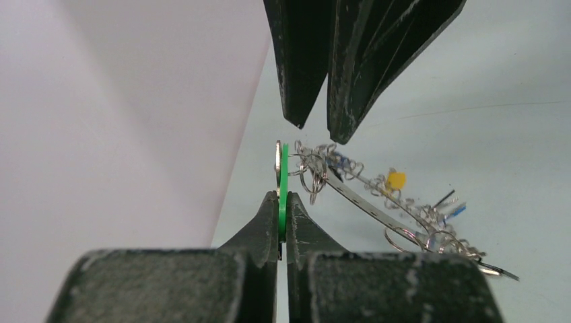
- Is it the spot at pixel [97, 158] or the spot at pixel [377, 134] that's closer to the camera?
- The spot at pixel [377, 134] is the nearer one.
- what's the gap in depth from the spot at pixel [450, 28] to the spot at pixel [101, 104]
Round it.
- It's 12 centimeters deeper.
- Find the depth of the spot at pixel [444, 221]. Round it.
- Estimated at 34 centimeters.
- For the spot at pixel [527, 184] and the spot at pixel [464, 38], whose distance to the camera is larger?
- I think the spot at pixel [464, 38].
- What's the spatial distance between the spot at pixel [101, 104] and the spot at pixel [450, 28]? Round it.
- Around 61 centimeters, point to point.
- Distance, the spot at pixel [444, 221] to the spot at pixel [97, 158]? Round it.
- Somewhere around 59 centimeters.
